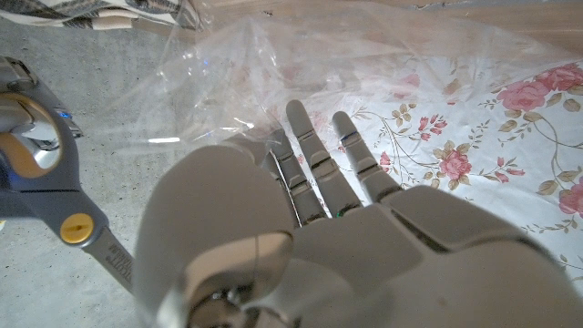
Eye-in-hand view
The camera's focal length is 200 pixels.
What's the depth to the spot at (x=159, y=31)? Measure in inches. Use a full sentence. The z-distance from the camera to the spot at (x=159, y=31) is 27.4 in.
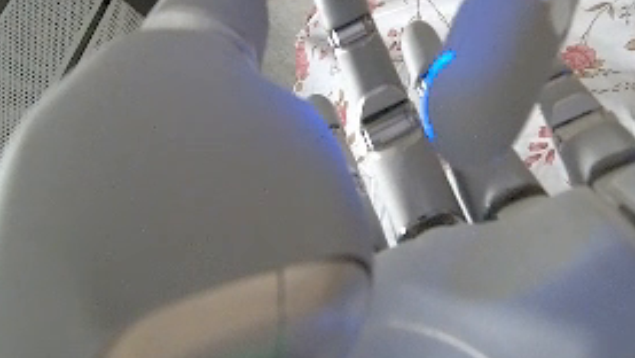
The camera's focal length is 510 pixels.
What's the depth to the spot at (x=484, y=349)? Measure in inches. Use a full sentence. The z-distance from the camera to the spot at (x=484, y=349) is 2.2 in.
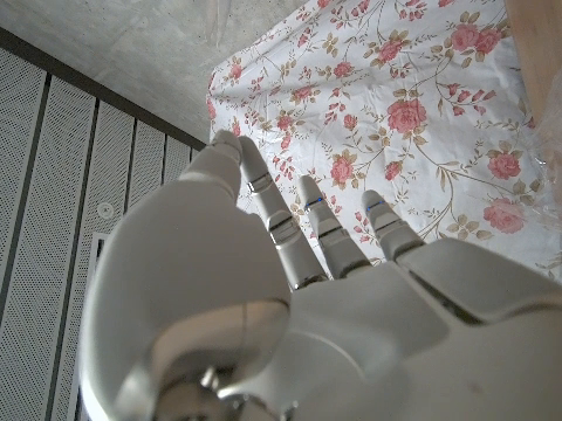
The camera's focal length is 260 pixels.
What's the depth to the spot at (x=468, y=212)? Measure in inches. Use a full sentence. The z-distance from the camera to the spot at (x=468, y=212) is 20.4 in.
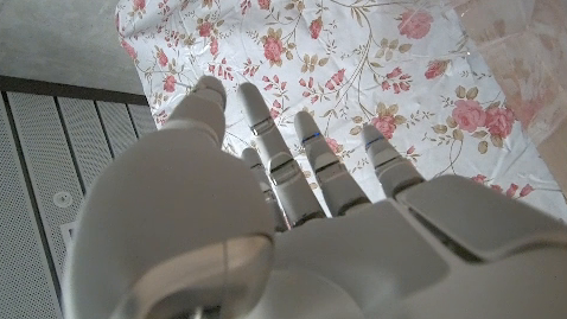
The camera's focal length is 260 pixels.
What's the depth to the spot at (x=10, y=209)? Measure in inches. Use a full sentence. The z-distance from the camera to the spot at (x=10, y=209) is 39.7 in.
